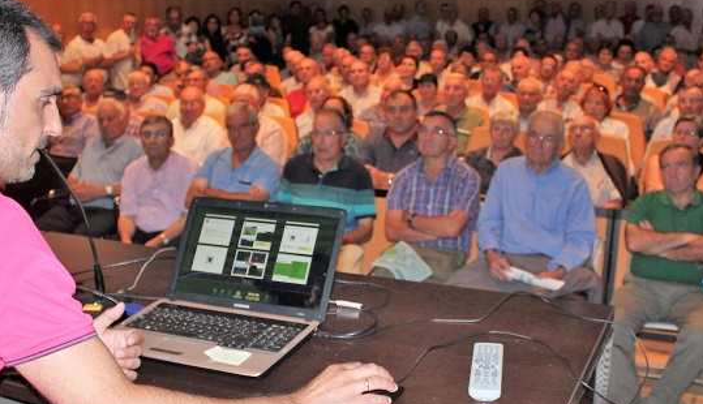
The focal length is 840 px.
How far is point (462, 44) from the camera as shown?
1386cm

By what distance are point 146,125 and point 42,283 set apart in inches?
141

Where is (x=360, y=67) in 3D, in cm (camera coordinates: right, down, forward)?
(9, -127, 805)

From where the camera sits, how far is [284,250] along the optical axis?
2.06m

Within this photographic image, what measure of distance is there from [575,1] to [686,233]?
1233 cm

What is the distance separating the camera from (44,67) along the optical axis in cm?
138

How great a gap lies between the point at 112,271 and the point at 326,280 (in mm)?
771

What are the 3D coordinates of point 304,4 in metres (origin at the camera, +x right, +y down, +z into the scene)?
(-0.86, -3.60, 15.60)

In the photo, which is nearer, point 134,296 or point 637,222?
point 134,296

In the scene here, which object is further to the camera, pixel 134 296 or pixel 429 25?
pixel 429 25

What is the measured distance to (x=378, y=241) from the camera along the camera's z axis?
14.7 ft

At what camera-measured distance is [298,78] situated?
9.21 metres

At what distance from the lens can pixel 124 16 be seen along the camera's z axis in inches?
434

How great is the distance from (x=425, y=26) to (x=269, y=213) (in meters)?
14.1

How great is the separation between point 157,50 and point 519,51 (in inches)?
180

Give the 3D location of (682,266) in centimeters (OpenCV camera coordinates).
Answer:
(147, 29, 374)

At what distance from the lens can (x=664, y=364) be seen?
11.9 ft

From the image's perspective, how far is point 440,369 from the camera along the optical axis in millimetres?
1734

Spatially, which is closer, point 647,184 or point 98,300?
point 98,300

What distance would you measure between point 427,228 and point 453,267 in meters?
0.23

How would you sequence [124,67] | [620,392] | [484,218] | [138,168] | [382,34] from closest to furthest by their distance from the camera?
1. [620,392]
2. [484,218]
3. [138,168]
4. [124,67]
5. [382,34]

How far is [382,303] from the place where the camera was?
7.03 feet

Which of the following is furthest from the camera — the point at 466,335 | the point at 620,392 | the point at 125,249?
the point at 620,392
